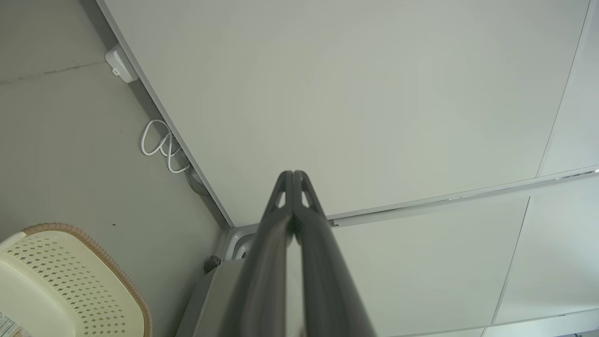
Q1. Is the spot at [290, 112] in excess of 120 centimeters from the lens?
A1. No

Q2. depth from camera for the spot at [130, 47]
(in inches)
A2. Looks like 24.3 inches.

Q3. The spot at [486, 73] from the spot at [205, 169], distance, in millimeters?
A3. My estimate is 927 millimeters.

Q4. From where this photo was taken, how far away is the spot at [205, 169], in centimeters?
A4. I'd say 82.6 centimeters.

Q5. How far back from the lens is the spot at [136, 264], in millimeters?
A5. Around 584 millimeters.

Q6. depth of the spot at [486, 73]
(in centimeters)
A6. About 62.4 centimeters.

